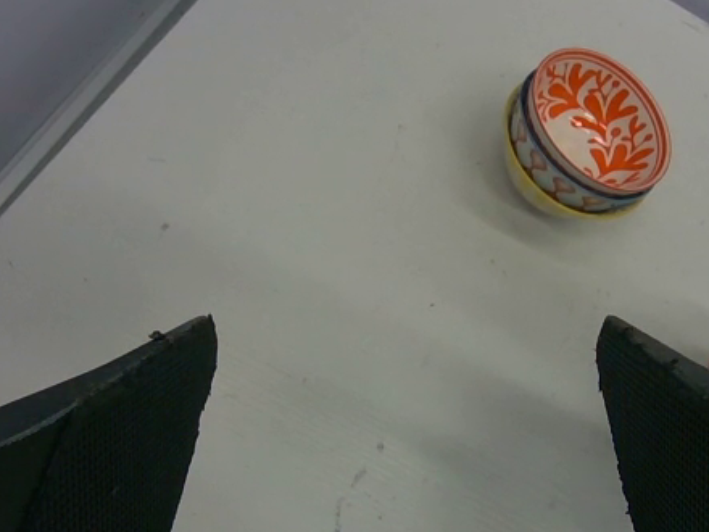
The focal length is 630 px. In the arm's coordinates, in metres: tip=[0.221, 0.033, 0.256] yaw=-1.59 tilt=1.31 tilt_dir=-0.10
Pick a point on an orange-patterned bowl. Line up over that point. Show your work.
Orange-patterned bowl: at (597, 118)
Going straight down, the gripper lands at: (291, 482)
Gap right in the image ≈ 0.198 m
Gap up in the image ≈ 0.265 m
Image right, in the arm's axes = (cos(yaw), sin(yaw)) = (cos(-1.59), sin(-1.59)) = (-0.019, -1.000)
Image up, in the arm's axes = (-sin(yaw), cos(yaw)) = (1.000, -0.019)
Move = gap right * image right + gap up * image up = 0.198 * (-0.019, -1.000) + 0.265 * (1.000, -0.019) = (0.261, -0.203) m
Goal = tip + move = (0.221, 0.033) + (0.261, -0.203) = (0.482, -0.170) m
Length of the move = sqrt(0.261^2 + (-0.203)^2) = 0.331 m
Already lined up (within 0.02 m)? 0.331 >= 0.02, so no
